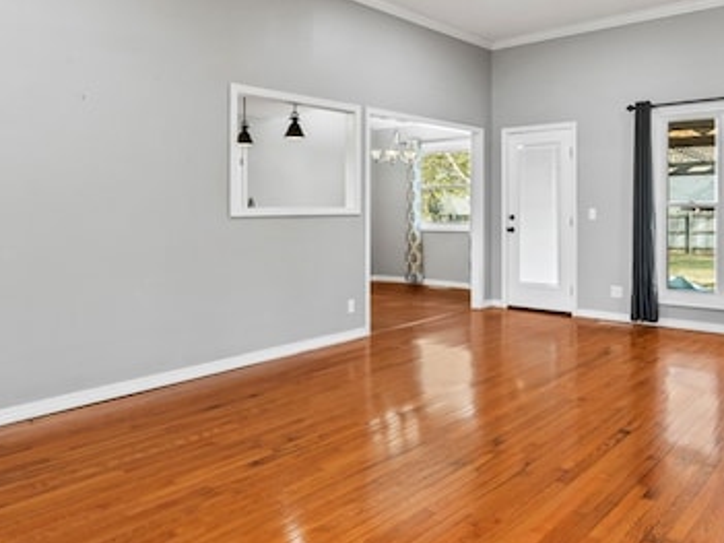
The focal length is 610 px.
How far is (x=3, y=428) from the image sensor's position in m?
3.76

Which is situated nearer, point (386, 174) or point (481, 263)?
point (481, 263)

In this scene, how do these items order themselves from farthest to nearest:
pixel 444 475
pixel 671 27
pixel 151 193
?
pixel 671 27 > pixel 151 193 > pixel 444 475

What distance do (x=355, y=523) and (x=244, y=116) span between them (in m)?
3.67

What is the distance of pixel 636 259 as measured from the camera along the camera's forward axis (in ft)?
19.6

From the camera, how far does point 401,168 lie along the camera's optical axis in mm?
9908

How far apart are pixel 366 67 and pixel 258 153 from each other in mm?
1326

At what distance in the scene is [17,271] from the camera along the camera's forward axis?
3745 millimetres

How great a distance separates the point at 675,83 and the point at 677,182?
100 cm

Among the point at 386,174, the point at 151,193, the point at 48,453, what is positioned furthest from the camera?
the point at 386,174

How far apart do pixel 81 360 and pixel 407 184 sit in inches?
260

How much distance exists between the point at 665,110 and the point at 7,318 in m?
5.77

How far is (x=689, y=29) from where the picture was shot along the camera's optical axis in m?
5.50

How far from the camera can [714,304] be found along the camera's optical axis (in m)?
5.61

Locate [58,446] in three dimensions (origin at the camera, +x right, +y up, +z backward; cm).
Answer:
(-155, -89, -348)

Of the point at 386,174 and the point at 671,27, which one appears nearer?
the point at 671,27

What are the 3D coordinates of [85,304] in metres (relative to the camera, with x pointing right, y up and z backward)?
(-1.69, -0.18, -4.04)

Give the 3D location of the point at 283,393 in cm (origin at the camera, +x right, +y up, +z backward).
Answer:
(-50, -79, -424)

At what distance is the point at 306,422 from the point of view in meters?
3.67

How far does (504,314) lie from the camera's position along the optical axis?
272 inches

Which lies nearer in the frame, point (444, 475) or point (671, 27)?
point (444, 475)

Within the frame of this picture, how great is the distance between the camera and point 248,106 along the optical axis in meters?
5.41

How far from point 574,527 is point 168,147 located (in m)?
3.44
